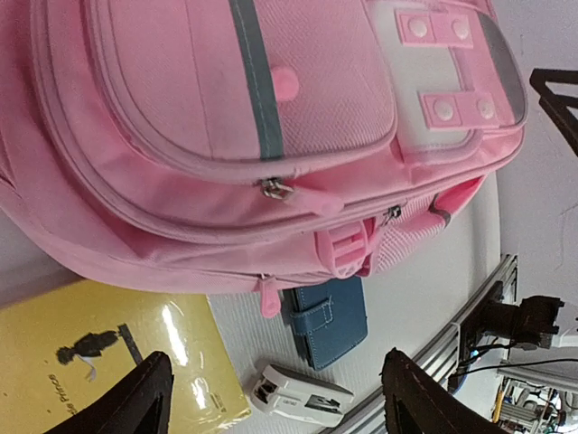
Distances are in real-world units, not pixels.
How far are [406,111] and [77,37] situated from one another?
6.69 inches

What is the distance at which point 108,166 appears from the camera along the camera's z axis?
9.9cm

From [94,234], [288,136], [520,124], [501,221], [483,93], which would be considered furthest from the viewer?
[501,221]

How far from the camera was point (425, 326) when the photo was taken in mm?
368

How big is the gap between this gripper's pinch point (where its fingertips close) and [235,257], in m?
0.07

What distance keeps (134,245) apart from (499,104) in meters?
0.27

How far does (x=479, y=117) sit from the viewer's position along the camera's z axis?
16.1 cm

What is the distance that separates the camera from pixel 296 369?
24.7 centimetres

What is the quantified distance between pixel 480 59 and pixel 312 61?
16.4 centimetres

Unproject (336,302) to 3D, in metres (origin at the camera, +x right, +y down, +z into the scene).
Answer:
(0.046, 0.076, 0.247)

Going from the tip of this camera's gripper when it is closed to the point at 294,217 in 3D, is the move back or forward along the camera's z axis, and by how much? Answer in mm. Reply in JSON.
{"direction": "forward", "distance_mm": 47}

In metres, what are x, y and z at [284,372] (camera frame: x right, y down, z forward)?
(0.002, 0.129, 0.223)

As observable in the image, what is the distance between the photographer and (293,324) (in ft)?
0.76

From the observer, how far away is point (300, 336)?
9.81 inches

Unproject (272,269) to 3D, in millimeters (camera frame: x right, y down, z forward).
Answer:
(-5, 32, 165)

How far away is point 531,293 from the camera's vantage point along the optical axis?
516 mm

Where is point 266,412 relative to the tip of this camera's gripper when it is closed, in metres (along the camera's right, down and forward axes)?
(-0.012, 0.103, 0.109)

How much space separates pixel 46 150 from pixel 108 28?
5.0 cm

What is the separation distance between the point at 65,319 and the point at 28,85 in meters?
0.13

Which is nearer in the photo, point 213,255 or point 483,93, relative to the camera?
point 213,255

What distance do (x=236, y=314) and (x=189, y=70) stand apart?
0.17 metres

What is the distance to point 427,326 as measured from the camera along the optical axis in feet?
1.22

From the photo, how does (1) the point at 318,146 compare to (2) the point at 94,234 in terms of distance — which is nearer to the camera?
(2) the point at 94,234

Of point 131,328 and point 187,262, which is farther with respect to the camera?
point 131,328

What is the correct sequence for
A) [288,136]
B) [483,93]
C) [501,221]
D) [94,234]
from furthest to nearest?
[501,221] → [483,93] → [288,136] → [94,234]

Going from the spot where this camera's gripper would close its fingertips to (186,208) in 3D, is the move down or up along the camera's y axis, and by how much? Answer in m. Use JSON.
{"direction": "up", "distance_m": 0.053}

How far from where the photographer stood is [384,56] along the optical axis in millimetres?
158
